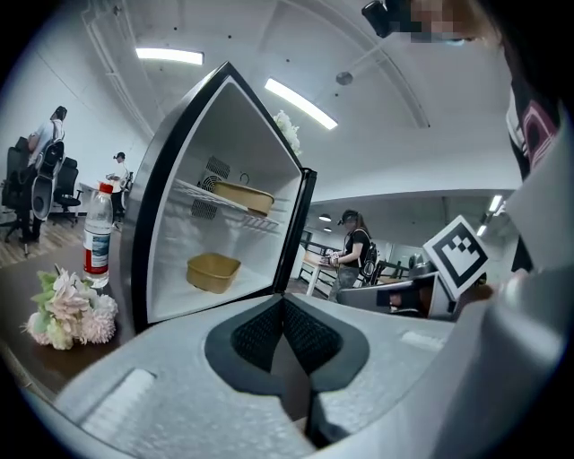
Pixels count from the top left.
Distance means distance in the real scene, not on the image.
Based on this photo, what's the distance between the spot at column 200, row 309 and the spot at column 350, row 301?
Answer:
about 26.0 centimeters
depth check: the spot at column 350, row 301 vs the spot at column 274, row 257, which is farther
Answer:
the spot at column 274, row 257
Camera-to-spot at column 323, row 114 range?
Answer:
about 163.0 centimeters
Between the spot at column 274, row 257 and the spot at column 323, row 114, how far is it?
Answer:
about 222.4 centimeters
Give me the range from the camera to the spot at column 283, row 166.
Answer:
about 44.0 centimeters
From where this photo was taken, how far away is the spot at column 165, row 183?
Answer:
about 13.4 centimeters
